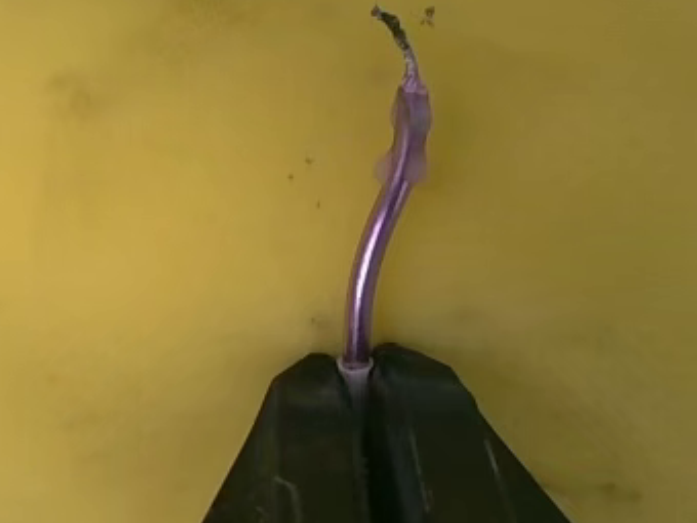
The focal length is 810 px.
> Distance of the surface at (x=201, y=396) from camera < 7 cm?
no
> I'm checking: the surface at (x=31, y=142) further than 4 cm from the camera?
yes
> Give me the depth of the surface at (x=480, y=1). No need to be exact.
about 9 cm
> how far between the surface at (x=480, y=1) and the surface at (x=31, y=142)
No need to be exact.
about 5 cm
> Estimate the camera's range to the surface at (x=671, y=503). No need to be exact.
about 10 cm
> I'd like the distance from the camera to the surface at (x=261, y=345). No need to be exact.
about 10 cm
> How far off is the surface at (x=242, y=89) from whoever took this picture? No need to be exact.
about 9 cm
